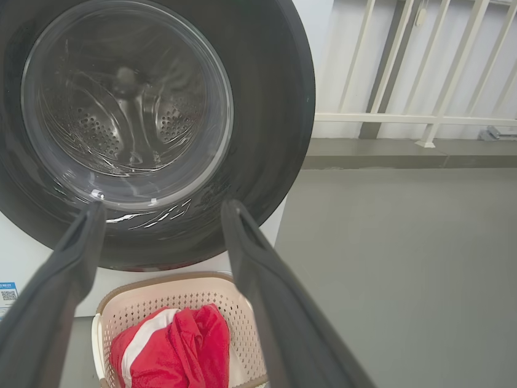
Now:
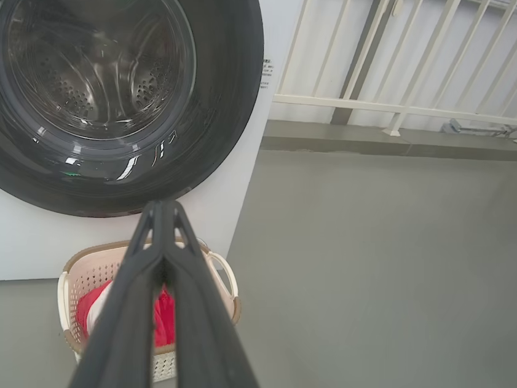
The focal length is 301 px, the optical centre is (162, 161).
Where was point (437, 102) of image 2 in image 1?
[473, 110]
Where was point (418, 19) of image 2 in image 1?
[444, 27]
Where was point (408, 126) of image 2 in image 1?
[442, 136]
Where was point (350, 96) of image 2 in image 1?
[378, 109]
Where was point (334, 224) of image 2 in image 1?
[374, 248]
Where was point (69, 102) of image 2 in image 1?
[95, 136]
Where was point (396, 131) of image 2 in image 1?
[430, 143]
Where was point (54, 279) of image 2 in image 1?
[86, 317]
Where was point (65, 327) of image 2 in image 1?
[100, 374]
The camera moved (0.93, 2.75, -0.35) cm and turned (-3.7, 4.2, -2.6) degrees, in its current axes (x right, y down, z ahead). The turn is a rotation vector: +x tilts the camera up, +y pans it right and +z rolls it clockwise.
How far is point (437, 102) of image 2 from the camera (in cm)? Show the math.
Same point in image 1: (473, 110)
Lens distortion: too large to triangulate
Depth by eye ≈ 154.3 cm
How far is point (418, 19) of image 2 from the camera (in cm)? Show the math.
Same point in image 1: (444, 27)
Lens distortion: too large to triangulate
Depth by eye ≈ 137.1 cm
